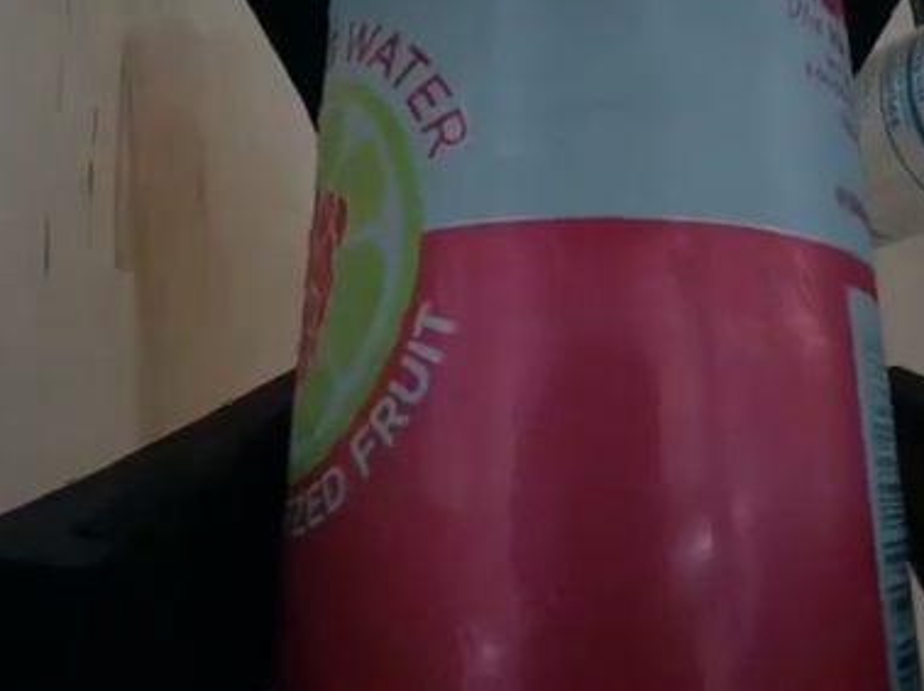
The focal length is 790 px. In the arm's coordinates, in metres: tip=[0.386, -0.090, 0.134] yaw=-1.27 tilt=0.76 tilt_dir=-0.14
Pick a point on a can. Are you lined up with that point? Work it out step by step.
Can: pixel (590, 518)
Spot straight below the gripper: (623, 403)
Error right in the image ≈ -0.023 m
Error up in the image ≈ -0.016 m
Image right, in the arm's axes = (cos(yaw), sin(yaw)) = (cos(-1.27), sin(-1.27)) = (0.296, -0.955)
Image up, in the arm's axes = (-sin(yaw), cos(yaw)) = (0.955, 0.296)
Move = error right × image right + error up × image up = -0.023 × (0.296, -0.955) + (-0.016) × (0.955, 0.296) = (-0.022, 0.017) m
Target = tip + move = (0.386, -0.090) + (-0.022, 0.017) = (0.364, -0.073) m
Distance to move = √((-0.022)² + 0.017²) = 0.028 m
Lined up (within 0.02 m)? 0.028 ≥ 0.02, so no
